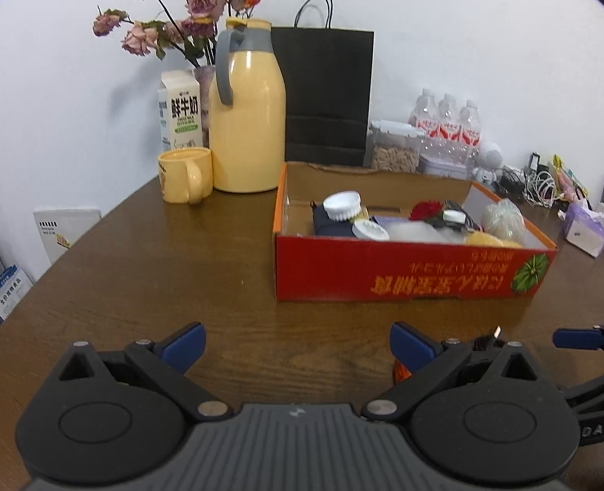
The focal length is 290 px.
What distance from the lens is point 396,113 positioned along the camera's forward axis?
0.641 meters

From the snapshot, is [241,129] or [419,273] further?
[241,129]

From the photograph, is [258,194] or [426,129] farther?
[426,129]

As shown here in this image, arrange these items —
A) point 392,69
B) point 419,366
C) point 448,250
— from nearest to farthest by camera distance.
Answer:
point 419,366 → point 448,250 → point 392,69

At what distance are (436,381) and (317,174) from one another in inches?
15.24

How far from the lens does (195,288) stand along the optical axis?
10.72 inches

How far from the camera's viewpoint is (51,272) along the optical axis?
27.1 cm

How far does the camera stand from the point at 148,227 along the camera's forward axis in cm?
38.0

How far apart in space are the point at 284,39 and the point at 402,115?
1.117 ft

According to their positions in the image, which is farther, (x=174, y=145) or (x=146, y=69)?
(x=146, y=69)

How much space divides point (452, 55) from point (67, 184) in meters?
1.250

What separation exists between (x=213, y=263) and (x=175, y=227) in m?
0.116

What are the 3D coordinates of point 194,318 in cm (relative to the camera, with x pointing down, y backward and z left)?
(6.5, -23.8, 9.5)

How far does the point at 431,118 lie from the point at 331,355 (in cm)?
63.7

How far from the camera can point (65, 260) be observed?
11.68 inches

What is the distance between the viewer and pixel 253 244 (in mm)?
347

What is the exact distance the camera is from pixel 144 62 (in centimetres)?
57.5

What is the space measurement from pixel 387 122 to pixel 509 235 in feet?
1.347

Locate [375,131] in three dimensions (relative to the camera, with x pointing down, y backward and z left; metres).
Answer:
(-0.236, -0.554, -0.151)

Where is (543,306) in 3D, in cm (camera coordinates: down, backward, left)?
(7.3, -26.0, -30.2)

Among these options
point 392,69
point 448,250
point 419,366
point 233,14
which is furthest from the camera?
point 392,69

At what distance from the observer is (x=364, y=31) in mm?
450

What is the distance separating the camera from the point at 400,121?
2.135ft
